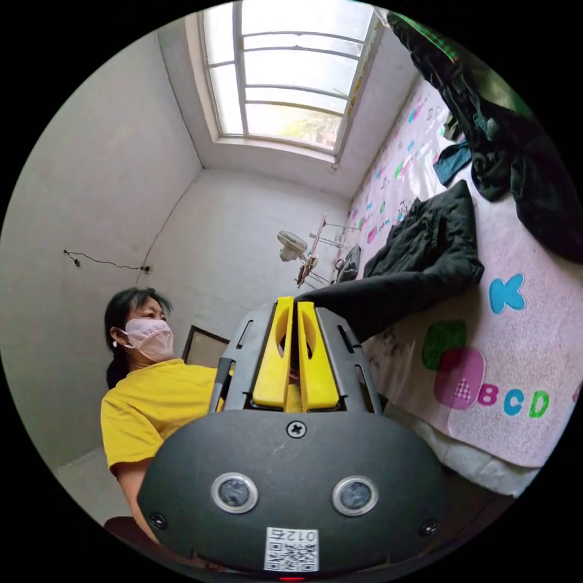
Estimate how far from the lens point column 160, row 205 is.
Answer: 6.3 feet.
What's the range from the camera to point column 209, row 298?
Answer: 6.8 feet.
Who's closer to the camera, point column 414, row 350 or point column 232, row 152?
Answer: Point column 414, row 350.
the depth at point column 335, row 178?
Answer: 6.8 feet.
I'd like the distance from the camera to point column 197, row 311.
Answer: 6.8 feet.
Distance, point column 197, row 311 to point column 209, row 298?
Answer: 0.8 feet.
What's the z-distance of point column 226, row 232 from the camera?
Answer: 7.3 feet.
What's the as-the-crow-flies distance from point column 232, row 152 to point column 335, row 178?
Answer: 5.4 feet.
